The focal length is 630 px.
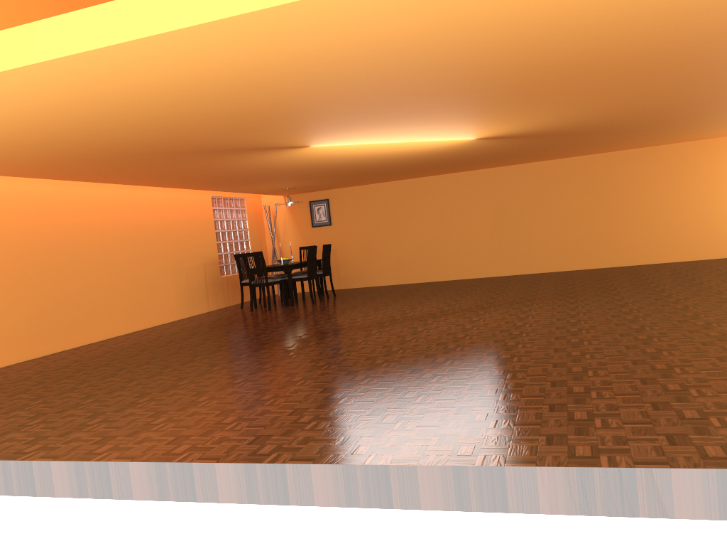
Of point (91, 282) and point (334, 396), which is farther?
point (91, 282)

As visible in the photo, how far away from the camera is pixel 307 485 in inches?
95.6

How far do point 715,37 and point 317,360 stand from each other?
3146 millimetres

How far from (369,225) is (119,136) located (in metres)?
6.51

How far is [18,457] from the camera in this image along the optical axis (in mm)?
2916

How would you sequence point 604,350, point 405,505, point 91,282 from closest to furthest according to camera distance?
point 405,505 < point 604,350 < point 91,282

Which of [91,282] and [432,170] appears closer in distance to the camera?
[91,282]

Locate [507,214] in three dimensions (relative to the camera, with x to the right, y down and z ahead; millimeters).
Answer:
(2260, -921, 9899)

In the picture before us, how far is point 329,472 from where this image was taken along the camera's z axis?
2398 millimetres

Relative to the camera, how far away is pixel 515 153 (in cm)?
813

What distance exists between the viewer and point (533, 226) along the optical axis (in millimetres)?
9795

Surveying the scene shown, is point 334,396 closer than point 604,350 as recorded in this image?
Yes

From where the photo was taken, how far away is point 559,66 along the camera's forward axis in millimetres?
3691

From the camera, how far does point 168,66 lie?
2.89 meters

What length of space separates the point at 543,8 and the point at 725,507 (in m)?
2.00

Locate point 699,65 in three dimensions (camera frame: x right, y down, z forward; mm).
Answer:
(2177, -1340, 4077)

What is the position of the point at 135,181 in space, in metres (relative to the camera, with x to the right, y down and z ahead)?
(-2.50, -1.00, 6.90)

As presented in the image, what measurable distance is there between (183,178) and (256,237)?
3.81 m

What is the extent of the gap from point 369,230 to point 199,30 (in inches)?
322

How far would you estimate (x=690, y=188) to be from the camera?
29.8 feet

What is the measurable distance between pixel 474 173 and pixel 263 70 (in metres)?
7.27

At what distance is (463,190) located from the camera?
397 inches

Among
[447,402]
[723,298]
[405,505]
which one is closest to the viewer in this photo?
[405,505]
